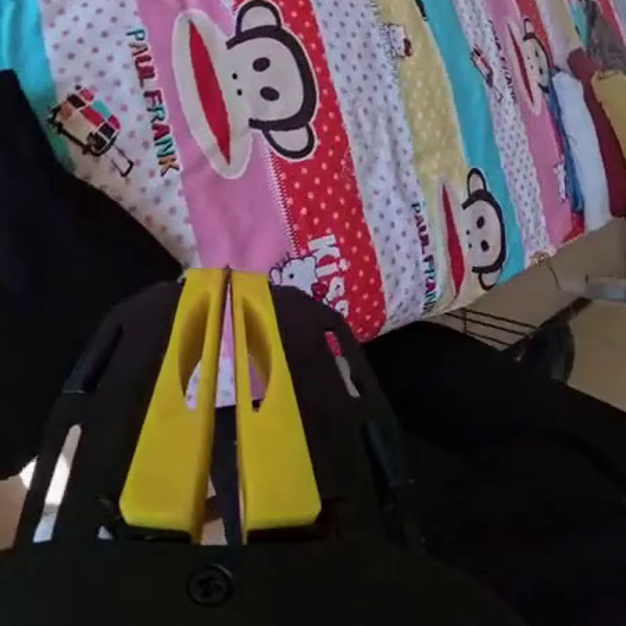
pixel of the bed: (335, 17)
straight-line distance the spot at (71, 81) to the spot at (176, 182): 0.159 m
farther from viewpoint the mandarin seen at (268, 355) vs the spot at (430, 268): No mandarin in view
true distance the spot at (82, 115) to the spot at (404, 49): 0.451 m
